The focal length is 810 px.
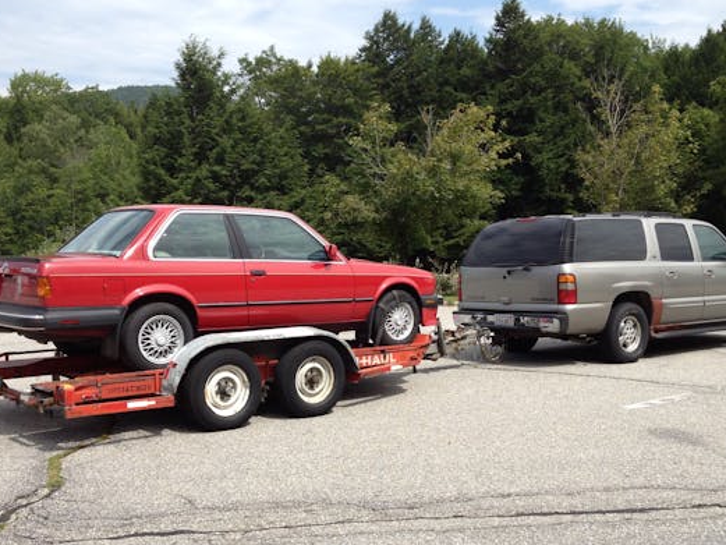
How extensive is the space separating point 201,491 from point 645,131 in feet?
91.6

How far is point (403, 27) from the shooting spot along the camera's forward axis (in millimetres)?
63994

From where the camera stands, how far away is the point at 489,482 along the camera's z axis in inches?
210

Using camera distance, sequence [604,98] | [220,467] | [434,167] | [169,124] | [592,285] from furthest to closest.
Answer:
[169,124] > [604,98] > [434,167] > [592,285] > [220,467]

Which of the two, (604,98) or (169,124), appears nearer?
(604,98)

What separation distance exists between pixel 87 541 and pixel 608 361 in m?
7.74

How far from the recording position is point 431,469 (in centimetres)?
567

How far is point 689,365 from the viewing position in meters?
10.3

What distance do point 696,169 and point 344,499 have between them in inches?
1475

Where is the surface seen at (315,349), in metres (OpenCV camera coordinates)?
(-0.44, 0.70, 7.45)

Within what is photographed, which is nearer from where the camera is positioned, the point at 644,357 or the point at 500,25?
the point at 644,357

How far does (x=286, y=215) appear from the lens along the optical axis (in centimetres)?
808

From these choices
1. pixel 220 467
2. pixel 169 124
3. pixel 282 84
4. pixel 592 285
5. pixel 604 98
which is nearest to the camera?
pixel 220 467

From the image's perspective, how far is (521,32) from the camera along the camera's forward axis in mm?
54120

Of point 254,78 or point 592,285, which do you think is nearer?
point 592,285

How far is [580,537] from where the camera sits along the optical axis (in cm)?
437

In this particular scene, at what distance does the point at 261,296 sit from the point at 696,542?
14.5ft

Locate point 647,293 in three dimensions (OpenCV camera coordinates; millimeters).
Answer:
(3772, 277, 10713)

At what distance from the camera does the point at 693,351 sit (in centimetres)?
1170

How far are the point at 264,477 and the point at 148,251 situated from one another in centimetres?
243

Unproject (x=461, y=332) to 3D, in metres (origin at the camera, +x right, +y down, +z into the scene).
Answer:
(1.23, 0.74, 10.01)

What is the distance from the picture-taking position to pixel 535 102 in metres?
52.7

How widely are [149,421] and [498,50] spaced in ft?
169
